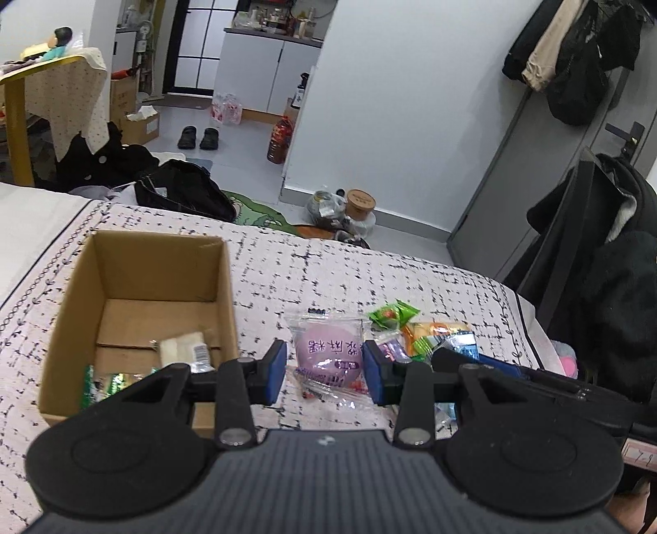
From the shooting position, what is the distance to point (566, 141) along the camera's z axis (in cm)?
80.6

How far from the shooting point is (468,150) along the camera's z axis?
4.139 feet

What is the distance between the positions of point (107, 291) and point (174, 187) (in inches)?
30.85

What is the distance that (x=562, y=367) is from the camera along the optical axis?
1.186 feet

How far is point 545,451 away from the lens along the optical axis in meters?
0.044

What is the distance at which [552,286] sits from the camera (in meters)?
0.415

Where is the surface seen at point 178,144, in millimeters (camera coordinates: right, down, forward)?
(-894, -792, 1598)

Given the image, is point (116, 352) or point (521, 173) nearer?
point (116, 352)

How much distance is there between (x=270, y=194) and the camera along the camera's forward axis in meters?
1.487

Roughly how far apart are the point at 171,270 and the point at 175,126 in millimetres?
2107

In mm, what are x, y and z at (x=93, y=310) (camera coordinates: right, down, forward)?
(-248, 39, 257)

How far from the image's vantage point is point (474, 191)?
140.8 centimetres

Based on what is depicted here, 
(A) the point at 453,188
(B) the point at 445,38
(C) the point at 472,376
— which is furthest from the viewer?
(A) the point at 453,188

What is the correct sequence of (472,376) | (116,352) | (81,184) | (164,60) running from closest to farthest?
1. (472,376)
2. (116,352)
3. (81,184)
4. (164,60)

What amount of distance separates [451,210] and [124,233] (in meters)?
1.541

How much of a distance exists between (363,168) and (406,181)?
0.727 ft

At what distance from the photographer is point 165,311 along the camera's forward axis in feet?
1.062

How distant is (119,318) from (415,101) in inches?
51.87

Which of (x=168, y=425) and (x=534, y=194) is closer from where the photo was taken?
(x=168, y=425)

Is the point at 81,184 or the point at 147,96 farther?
the point at 147,96

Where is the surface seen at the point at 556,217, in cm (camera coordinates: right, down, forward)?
(45.0, -11.1, 46.1)

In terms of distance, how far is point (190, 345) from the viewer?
0.273 metres

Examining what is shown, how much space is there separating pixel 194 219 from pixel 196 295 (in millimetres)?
171
